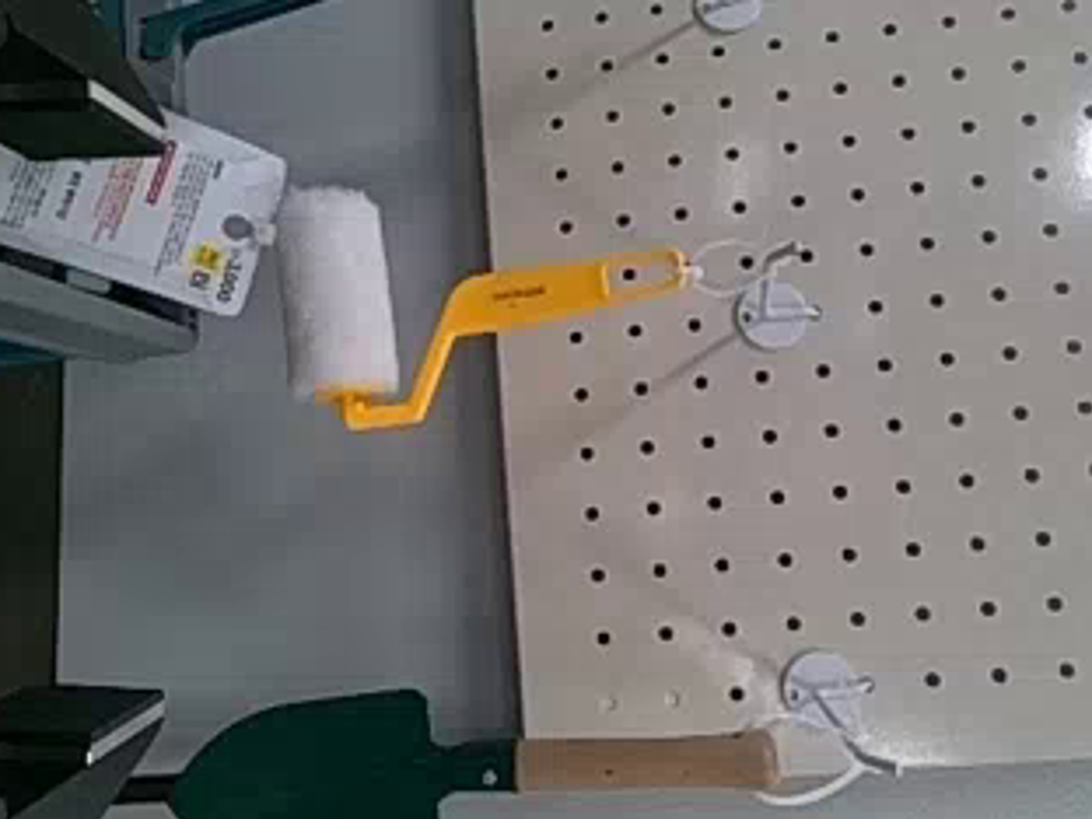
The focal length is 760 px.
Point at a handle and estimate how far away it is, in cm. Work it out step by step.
Position in the image: (719, 761)
Edge pixels: (519, 761), (775, 761)
Span in the image = 775 − 519 = 256 px
True span ≈ 8.9 cm
Depth = focal length × true span / span in the image = 760 × 8.9 / 256 = 26.4 cm
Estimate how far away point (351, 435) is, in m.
0.413
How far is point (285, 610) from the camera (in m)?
0.403
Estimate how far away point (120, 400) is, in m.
0.430
